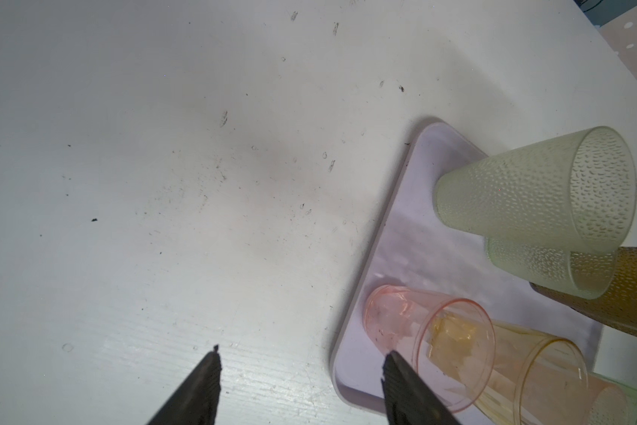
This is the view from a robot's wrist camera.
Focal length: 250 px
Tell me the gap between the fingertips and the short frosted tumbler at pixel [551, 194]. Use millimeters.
194 millimeters in a straight line.

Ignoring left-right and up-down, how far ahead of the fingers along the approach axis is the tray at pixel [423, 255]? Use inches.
About 6.2 inches along the axis.

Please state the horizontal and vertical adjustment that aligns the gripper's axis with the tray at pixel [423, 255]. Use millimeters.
Shift 131 millimeters right and 63 millimeters down.

